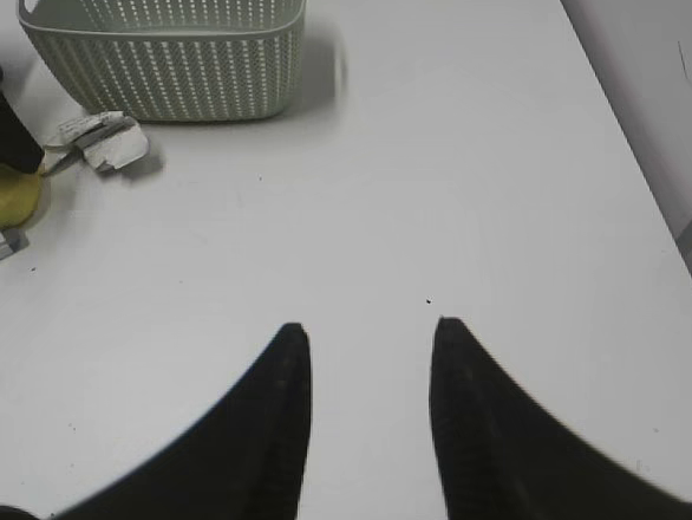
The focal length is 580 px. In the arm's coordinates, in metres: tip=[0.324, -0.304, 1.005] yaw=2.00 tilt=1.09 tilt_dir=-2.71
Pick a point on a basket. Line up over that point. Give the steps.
Basket: at (154, 51)
Going straight down, the gripper lands: below the image
Gap right in the image ~ -0.150 m
Gap up in the image ~ 0.313 m
Image right, in the arm's axes = (cos(yaw), sin(yaw)) = (cos(2.00), sin(2.00)) = (-0.416, 0.909)
Image up, in the arm's axes = (-sin(yaw), cos(yaw)) = (-0.909, -0.416)
Move = gap right * image right + gap up * image up = -0.150 * (-0.416, 0.909) + 0.313 * (-0.909, -0.416) = (-0.222, -0.267) m
Target = tip + move = (0.324, -0.304) + (-0.222, -0.267) = (0.102, -0.571) m
Length of the move = sqrt((-0.222)**2 + (-0.267)**2) = 0.347 m
Lined up before the move (within 0.02 m)? 0.347 >= 0.02, so no
